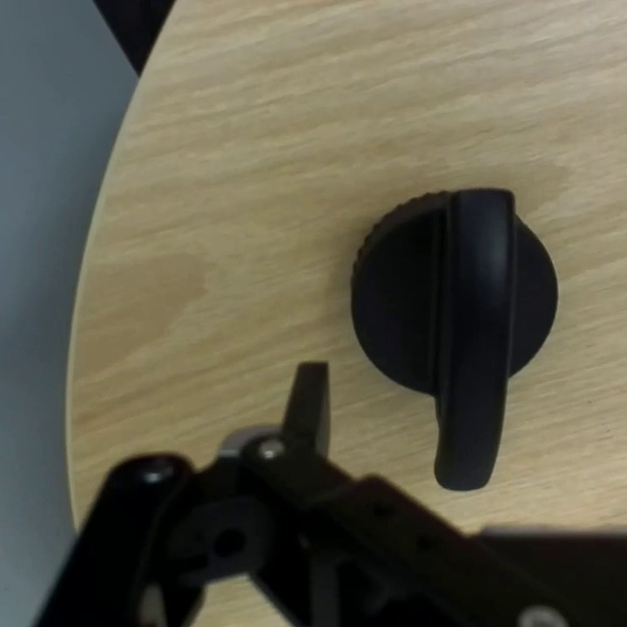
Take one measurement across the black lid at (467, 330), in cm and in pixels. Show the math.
Real size ≈ 6.5 cm
Endpoints: (387, 376), (556, 280)
Apparent size = √((556 - 387)² + (376 - 280)²) = 194 px
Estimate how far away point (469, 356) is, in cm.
17.3
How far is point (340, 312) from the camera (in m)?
0.23
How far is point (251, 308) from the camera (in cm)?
22.5
